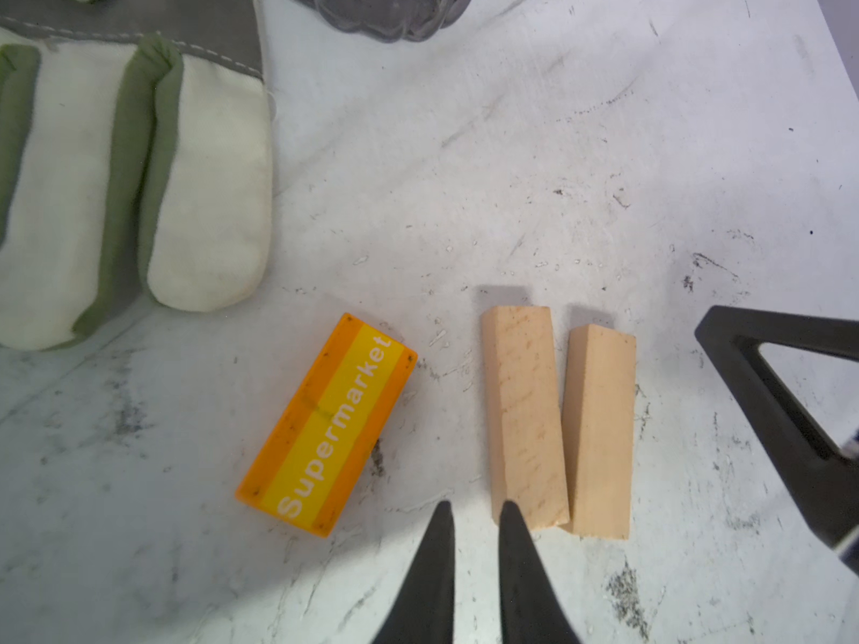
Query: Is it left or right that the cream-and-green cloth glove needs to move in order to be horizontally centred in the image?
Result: Right
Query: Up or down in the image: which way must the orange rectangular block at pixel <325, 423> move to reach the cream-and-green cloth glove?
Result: Up
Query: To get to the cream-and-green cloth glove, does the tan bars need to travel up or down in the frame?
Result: Up
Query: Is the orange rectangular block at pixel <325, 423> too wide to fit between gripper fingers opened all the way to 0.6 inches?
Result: Yes
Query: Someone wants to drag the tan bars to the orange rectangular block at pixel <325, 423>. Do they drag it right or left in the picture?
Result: Left
